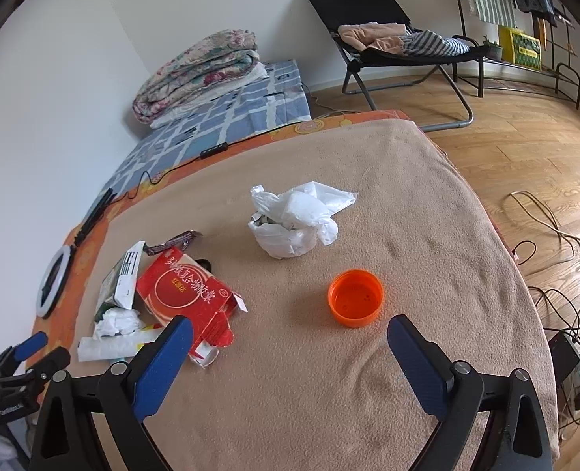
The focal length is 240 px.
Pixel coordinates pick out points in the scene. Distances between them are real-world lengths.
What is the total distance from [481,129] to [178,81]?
4.774 feet

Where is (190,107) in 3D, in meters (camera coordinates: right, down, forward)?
(-0.511, -0.667, 1.053)

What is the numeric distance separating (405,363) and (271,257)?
195mm

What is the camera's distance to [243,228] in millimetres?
305

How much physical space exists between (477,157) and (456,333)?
0.857 meters

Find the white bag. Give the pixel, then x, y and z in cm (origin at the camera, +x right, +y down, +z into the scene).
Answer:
[299,221], at (0.9, -1.2, 22.1)

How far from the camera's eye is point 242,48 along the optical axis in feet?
2.869

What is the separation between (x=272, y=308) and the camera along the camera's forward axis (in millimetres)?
224

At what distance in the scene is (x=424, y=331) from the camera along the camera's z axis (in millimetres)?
167

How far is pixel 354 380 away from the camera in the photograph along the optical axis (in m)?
0.161

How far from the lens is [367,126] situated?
0.373 metres

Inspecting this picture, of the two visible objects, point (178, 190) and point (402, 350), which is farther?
point (178, 190)

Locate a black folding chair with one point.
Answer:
[358,6]

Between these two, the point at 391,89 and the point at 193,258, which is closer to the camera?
the point at 193,258

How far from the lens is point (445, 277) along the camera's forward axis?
0.192 m

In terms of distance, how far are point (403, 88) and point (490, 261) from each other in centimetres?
146.1

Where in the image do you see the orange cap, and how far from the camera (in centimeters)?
[355, 292], 20.7 centimeters

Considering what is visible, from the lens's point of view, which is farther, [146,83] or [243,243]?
[146,83]

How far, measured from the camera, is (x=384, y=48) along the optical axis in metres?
0.728

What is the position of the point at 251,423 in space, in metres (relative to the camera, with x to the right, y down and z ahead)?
(-0.033, 0.157, 0.157)
